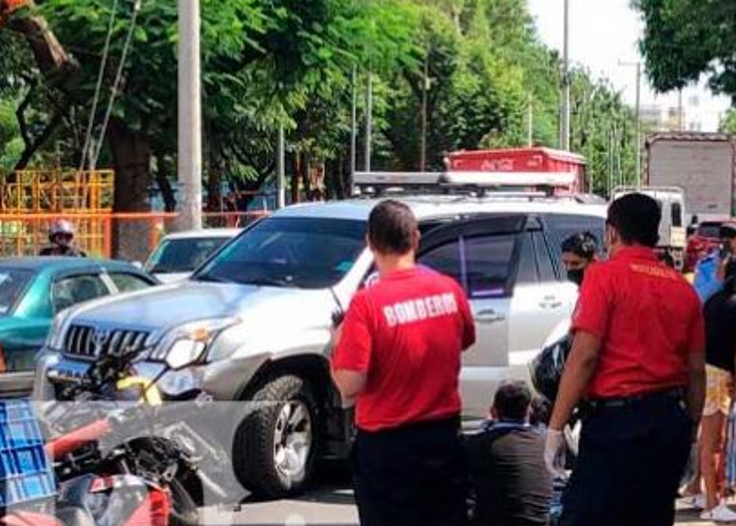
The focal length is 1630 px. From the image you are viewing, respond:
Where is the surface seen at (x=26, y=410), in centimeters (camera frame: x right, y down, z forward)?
(-102, 44, 482)

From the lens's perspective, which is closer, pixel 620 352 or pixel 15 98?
pixel 620 352

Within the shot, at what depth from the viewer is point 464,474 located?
20.4 ft

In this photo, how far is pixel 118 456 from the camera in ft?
17.4

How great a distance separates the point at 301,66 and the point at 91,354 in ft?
64.7

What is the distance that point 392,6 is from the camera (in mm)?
33931

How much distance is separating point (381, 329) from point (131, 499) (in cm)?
125

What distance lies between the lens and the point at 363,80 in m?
44.2

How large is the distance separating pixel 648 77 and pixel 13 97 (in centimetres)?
1841

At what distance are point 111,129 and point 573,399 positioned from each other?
86.9ft

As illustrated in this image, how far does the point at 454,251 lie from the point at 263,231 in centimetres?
141

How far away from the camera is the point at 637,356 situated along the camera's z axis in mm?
5991

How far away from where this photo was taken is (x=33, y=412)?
4914 millimetres

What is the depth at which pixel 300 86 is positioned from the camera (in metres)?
30.5

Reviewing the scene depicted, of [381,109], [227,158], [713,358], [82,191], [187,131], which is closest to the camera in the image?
[713,358]

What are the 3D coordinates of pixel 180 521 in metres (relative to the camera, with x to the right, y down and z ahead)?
(-0.65, 0.89, 5.59)

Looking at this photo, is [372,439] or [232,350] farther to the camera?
[232,350]

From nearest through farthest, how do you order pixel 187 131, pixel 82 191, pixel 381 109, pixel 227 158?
pixel 187 131 < pixel 82 191 < pixel 227 158 < pixel 381 109

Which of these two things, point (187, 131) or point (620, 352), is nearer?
point (620, 352)

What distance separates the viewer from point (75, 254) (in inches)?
635

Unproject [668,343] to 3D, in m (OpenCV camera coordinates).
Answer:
(1.09, 0.30, 6.03)

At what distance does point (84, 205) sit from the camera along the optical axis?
33619 mm

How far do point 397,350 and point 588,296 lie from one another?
2.37ft
